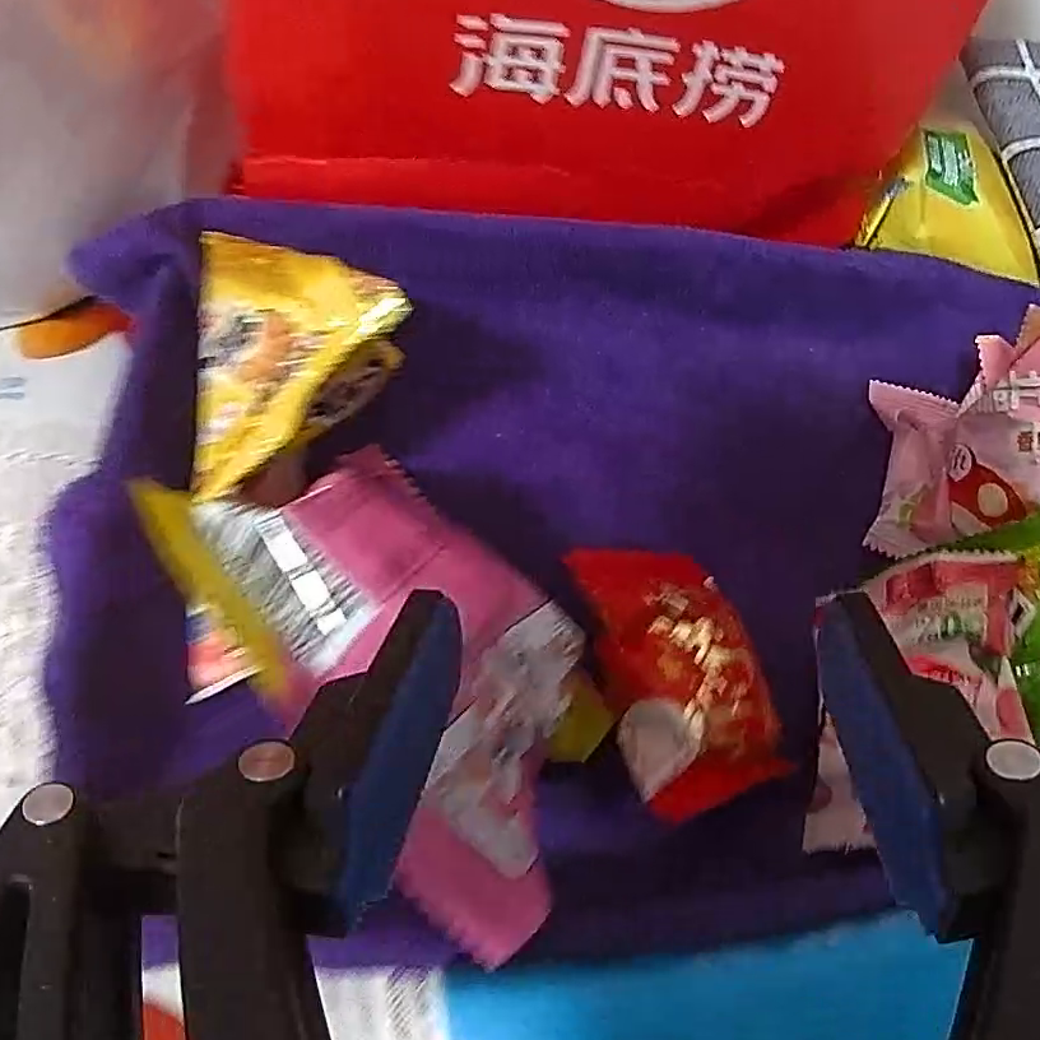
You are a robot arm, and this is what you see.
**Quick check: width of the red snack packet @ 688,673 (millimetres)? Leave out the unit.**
36

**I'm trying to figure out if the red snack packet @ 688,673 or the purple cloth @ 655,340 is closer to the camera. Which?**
red snack packet

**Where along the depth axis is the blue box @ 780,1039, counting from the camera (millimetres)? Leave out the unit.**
107

